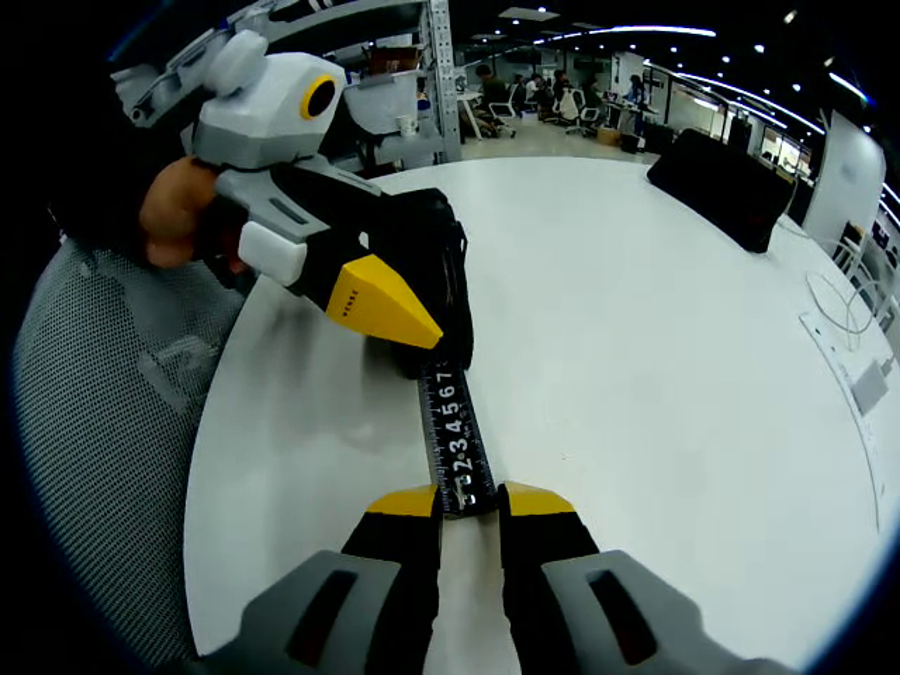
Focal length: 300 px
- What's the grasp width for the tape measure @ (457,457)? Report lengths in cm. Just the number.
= 2.3
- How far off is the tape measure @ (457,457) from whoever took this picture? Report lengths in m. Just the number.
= 0.120
